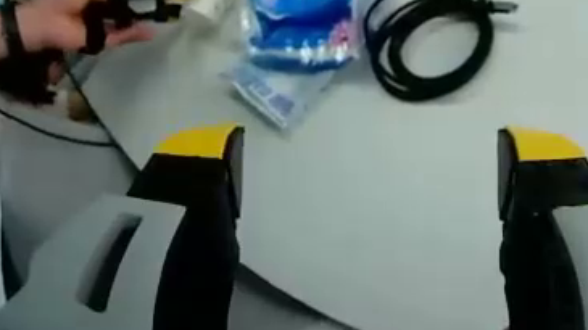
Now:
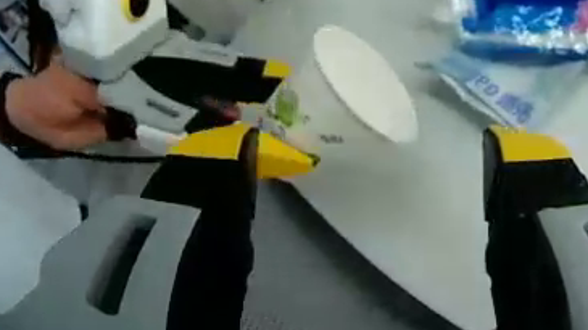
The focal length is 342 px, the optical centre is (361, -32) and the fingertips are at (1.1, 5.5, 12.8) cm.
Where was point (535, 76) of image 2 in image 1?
[298, 82]
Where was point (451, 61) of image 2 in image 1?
[240, 71]
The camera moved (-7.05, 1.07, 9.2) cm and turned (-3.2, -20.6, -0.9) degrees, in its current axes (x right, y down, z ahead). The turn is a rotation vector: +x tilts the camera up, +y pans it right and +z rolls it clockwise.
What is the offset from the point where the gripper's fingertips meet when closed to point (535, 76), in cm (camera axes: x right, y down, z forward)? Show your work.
Match in image 1: (298, 82)
Lens distortion: too large to triangulate
Depth by eye ≈ 20.7 cm
Right of the camera ≈ 12.1 cm
Down from the camera ≈ 7.5 cm
Offset = (right, down, depth) - fingertips = (12.1, 7.5, 20.7) - (1.1, 5.5, 12.8) = (11.0, 2.0, 7.9) cm
Between the fingers? no
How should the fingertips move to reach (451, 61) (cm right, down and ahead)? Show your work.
Match in image 1: (240, 71)
Lens distortion: too large to triangulate
Depth by eye ≈ 24.8 cm
Right of the camera ≈ 6.9 cm
Down from the camera ≈ 7.1 cm
Offset = (right, down, depth) - fingertips = (6.9, 7.1, 24.8) - (1.1, 5.5, 12.8) = (5.8, 1.6, 12.0) cm
Between the fingers? no
